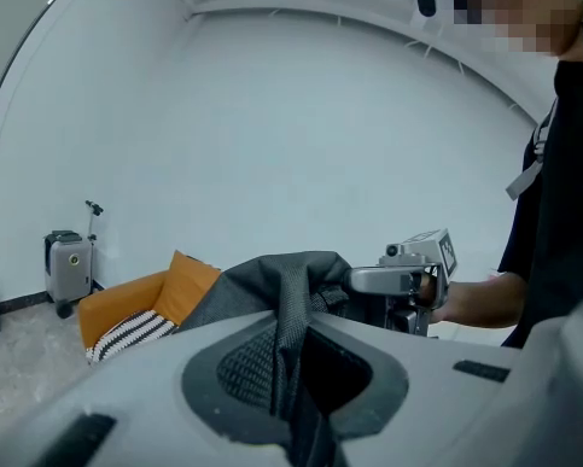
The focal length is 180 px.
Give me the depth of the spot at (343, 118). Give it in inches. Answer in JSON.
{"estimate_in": 37.6}
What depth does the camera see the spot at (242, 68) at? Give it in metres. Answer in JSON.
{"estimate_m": 0.979}
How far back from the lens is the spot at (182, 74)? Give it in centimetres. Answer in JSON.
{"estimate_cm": 101.0}
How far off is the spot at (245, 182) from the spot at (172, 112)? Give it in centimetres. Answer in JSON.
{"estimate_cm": 85.2}
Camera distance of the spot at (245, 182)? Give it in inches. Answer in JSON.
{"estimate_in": 40.3}
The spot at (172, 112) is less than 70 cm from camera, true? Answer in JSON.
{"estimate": false}
